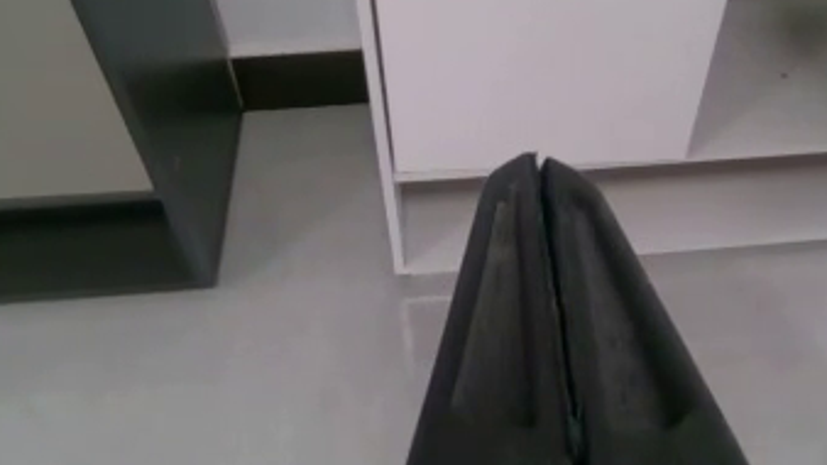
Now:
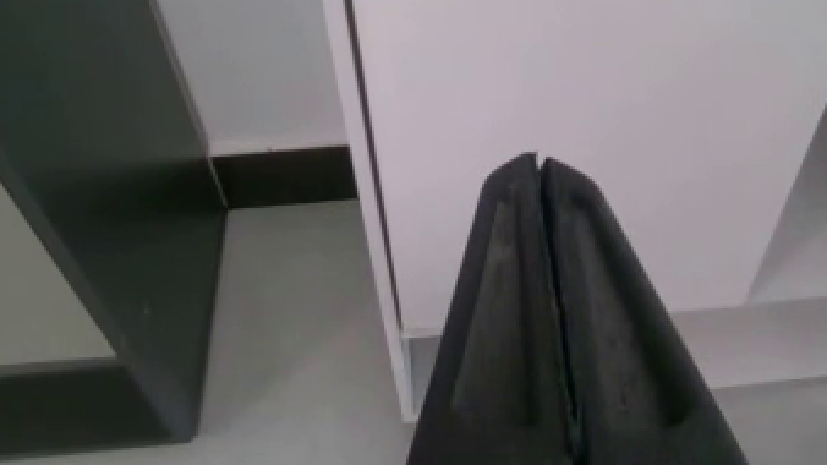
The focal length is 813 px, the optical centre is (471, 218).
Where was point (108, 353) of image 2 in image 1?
[148, 188]
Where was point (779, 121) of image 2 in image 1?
out of view
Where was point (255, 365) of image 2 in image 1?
[268, 234]
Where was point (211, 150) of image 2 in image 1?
[231, 52]
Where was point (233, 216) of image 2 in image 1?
[248, 117]
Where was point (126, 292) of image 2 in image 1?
[164, 138]
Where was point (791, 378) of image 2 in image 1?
[734, 245]
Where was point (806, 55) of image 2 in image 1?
out of view
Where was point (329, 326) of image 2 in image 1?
[332, 204]
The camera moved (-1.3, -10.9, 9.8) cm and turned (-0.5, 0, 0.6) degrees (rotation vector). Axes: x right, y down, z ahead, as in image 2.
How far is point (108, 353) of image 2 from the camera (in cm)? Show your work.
In image 1: (148, 188)
Lens distortion: small
With the camera's turn undone = (148, 188) rotated by (0.5, 0, -0.6) degrees = (148, 184)
Disparity in y = 184 - 353 = -169 px
Pixels from centre = 184 - 218 = -34 px
Depth = (focal length * move down - pixels from centre * move ahead) / disparity = (813 * (-10.9) - (-34) * 9.8) / (-169) = (-8861.7 - (-333.2)) / (-169) = -8528.5 / (-169) = 50.5 cm
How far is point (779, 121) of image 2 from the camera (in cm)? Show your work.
In image 1: out of view, so can't triangulate
Estimated depth ≈ 40.5 cm
